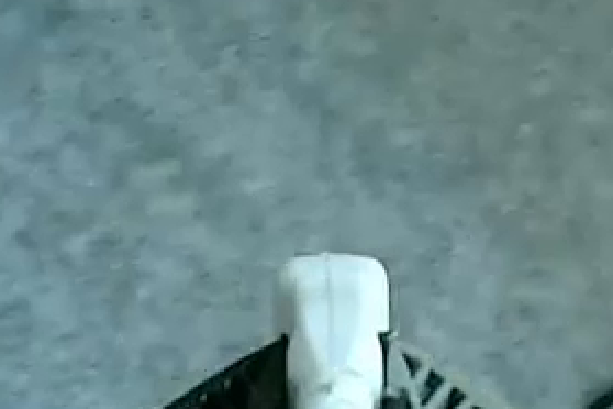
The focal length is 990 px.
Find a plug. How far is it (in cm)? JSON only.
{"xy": [332, 297], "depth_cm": 13.2}
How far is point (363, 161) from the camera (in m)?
0.241
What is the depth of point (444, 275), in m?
0.253
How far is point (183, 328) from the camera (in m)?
0.207
